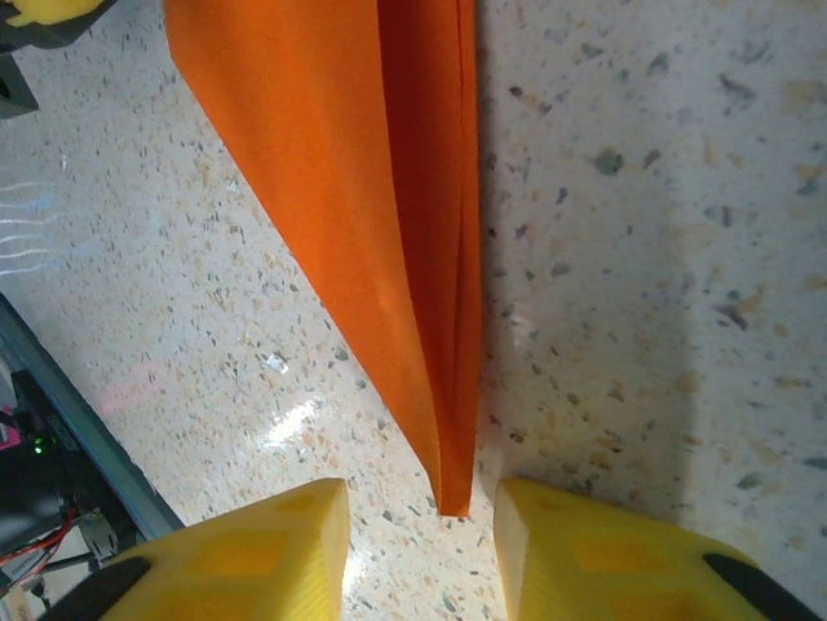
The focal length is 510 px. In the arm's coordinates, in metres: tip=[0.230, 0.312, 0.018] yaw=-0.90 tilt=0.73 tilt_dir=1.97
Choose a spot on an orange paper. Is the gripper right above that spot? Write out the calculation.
Orange paper: at (340, 104)
Where the gripper would land: (456, 479)
Offset right in the picture: about -0.022 m
Offset up in the picture: about 0.071 m
Picture right, in the arm's axes = (cos(yaw), sin(yaw)) = (cos(-0.90), sin(-0.90)) = (0.622, -0.783)
Picture up, in the arm's axes = (-sin(yaw), cos(yaw)) = (0.783, 0.622)
Move = offset right * picture right + offset up * picture up = -0.022 * (0.622, -0.783) + 0.071 * (0.783, 0.622) = (0.042, 0.061) m
Goal = tip + move = (0.230, 0.312) + (0.042, 0.061) = (0.272, 0.373) m
Length of the move = sqrt(0.042^2 + 0.061^2) = 0.074 m
Lined up (within 0.02 m)? 0.074 >= 0.02, so no
